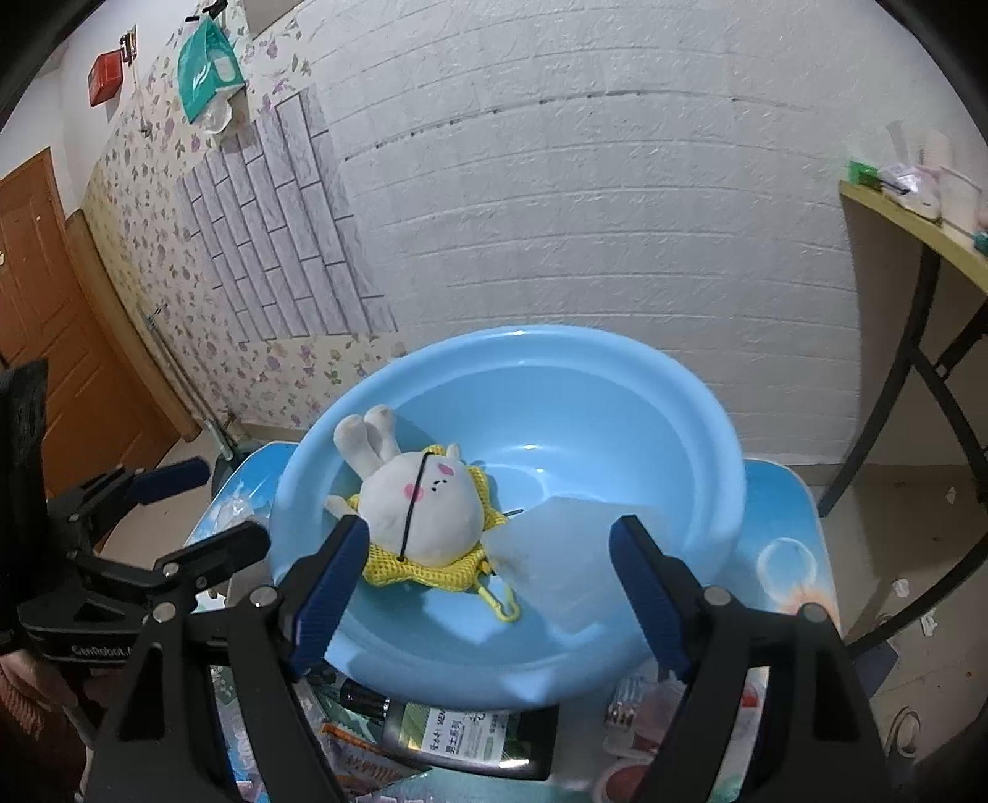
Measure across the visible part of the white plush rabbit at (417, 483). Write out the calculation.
True size ~ 7.3 cm
Opposite edges: (358, 505), (465, 466)
Size in the image = sqrt((465 - 358)**2 + (505 - 466)**2) = 114 px
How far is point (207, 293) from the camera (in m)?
0.920
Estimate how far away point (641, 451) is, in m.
0.235
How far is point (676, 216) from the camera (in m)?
0.484
